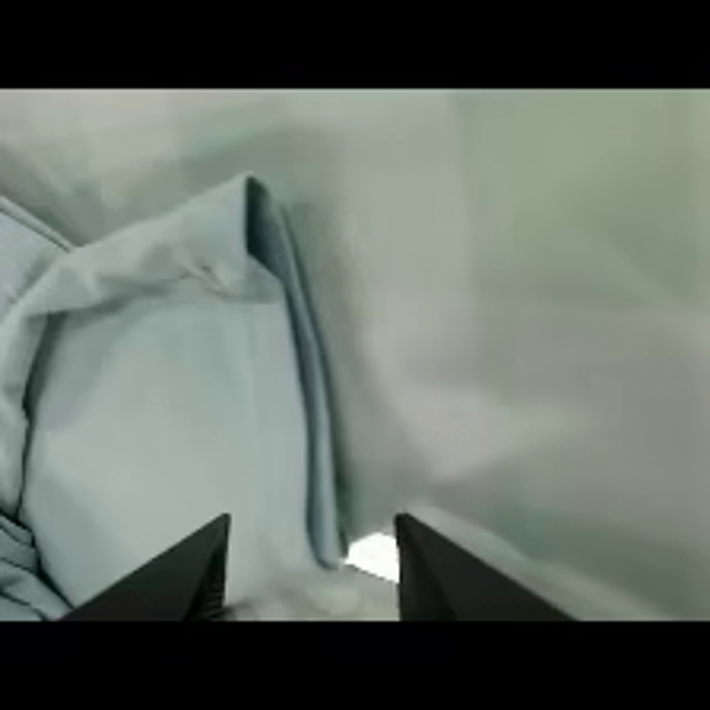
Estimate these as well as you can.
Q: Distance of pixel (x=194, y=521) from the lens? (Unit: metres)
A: 0.225
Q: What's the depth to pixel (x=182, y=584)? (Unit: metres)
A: 0.147
